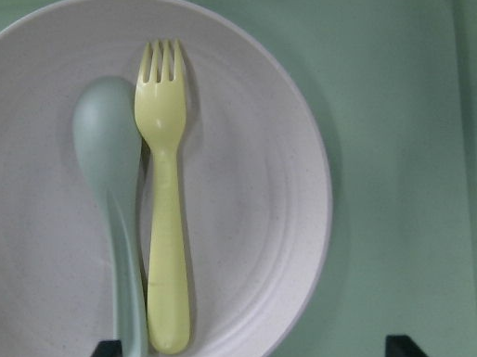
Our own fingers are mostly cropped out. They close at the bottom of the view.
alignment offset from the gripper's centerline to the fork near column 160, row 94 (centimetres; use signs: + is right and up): [-4.2, +10.0]
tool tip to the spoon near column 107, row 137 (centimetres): 12.1
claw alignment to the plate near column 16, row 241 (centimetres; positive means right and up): [-12.0, +2.4]
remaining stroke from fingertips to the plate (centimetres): 7.0
